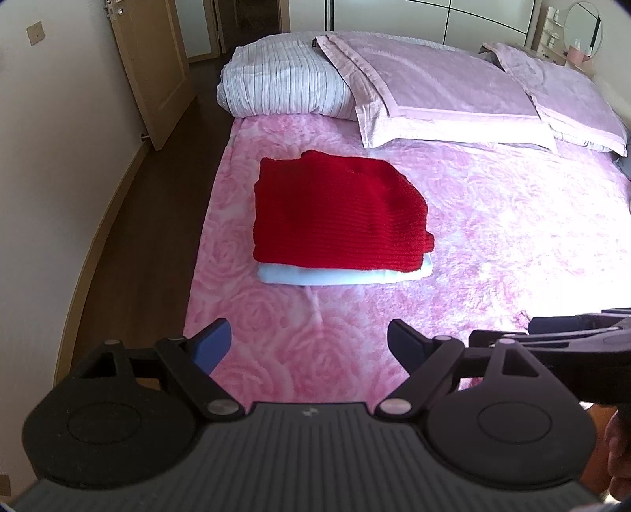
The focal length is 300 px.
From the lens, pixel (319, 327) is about 40.4 centimetres away.
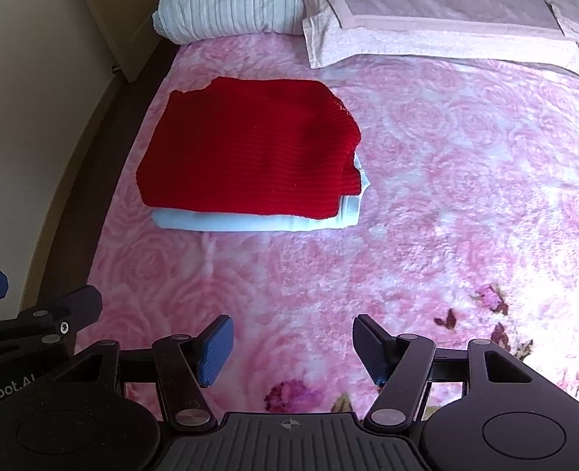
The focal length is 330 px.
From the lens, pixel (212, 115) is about 40.3 centimetres away.
